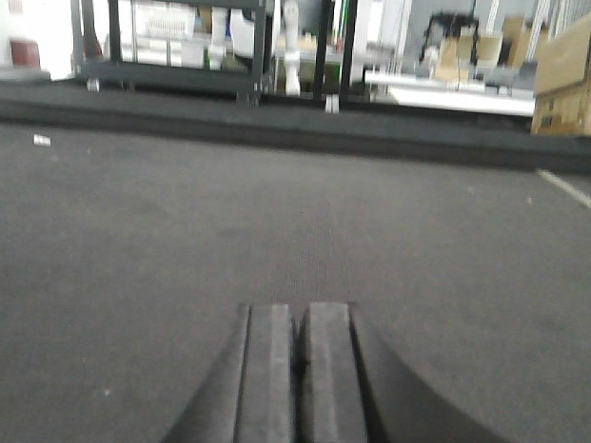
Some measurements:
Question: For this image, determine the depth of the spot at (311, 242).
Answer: Seen from the camera, the spot at (311, 242) lies at a depth of 59.8 centimetres.

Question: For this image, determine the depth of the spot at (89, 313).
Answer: Seen from the camera, the spot at (89, 313) lies at a depth of 42.9 centimetres.

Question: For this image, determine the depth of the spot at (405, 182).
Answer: Seen from the camera, the spot at (405, 182) lies at a depth of 85.4 centimetres.

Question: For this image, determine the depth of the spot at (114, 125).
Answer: Seen from the camera, the spot at (114, 125) lies at a depth of 103.5 centimetres.

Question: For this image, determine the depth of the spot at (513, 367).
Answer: Seen from the camera, the spot at (513, 367) lies at a depth of 40.8 centimetres.

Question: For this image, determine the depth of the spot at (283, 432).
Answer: Seen from the camera, the spot at (283, 432) lies at a depth of 7.5 centimetres.

